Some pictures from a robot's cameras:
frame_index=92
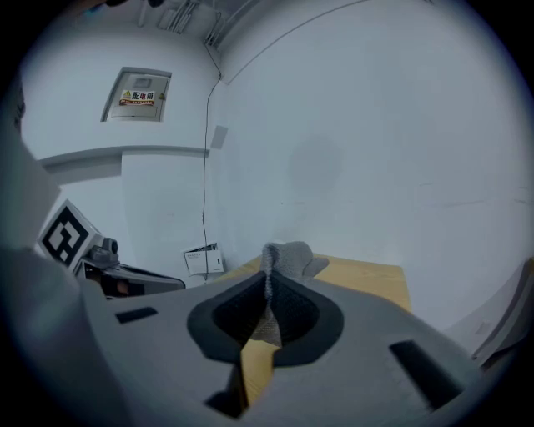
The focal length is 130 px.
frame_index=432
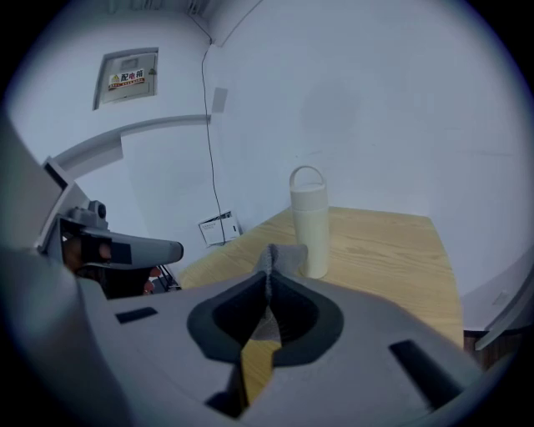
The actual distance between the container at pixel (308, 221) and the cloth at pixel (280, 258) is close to 8.6 cm.
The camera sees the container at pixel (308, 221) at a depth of 18.4 cm.
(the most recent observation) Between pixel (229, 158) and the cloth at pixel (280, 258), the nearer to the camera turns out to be the cloth at pixel (280, 258).
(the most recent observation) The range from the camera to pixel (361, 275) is 19.7 cm.
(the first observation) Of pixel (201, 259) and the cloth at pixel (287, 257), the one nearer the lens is the cloth at pixel (287, 257).
